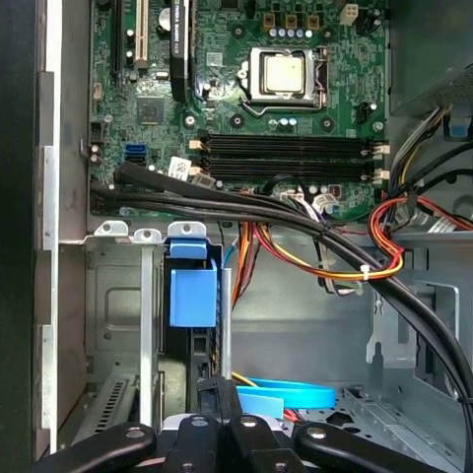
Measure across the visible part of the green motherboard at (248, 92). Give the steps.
Physical size: about 24.6 cm
Edge pixels: (91, 92), (385, 92)
Size in pixels = 385 - 91 = 294 px
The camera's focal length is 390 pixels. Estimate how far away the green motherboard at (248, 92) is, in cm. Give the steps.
Depth = focal length * physical size / size in pixels = 390 * 24.6 / 294 = 32.6 cm
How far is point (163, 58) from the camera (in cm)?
31.8
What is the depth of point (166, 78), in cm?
31.7
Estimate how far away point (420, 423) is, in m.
0.276
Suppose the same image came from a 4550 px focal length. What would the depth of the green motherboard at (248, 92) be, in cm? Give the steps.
Depth = focal length * physical size / size in pixels = 4550 * 24.6 / 294 = 380.7 cm
